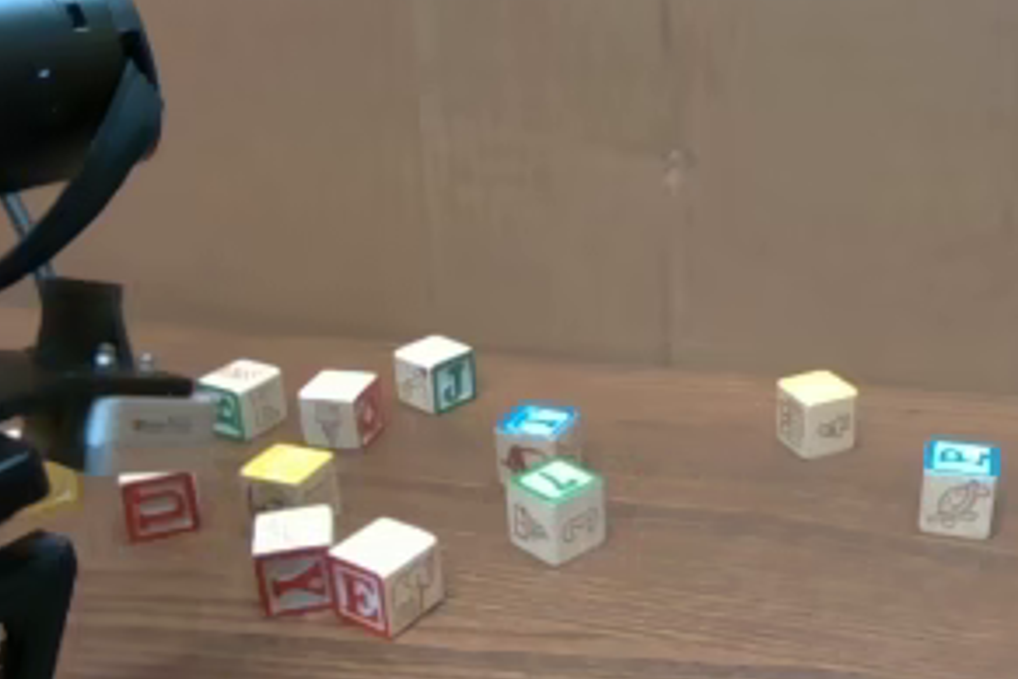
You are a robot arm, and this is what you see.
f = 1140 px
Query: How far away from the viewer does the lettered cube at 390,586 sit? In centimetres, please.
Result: The camera is separated from the lettered cube at 390,586 by 41.6 cm.
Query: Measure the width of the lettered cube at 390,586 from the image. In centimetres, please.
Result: The span of the lettered cube at 390,586 from edge to edge is 4.0 cm.
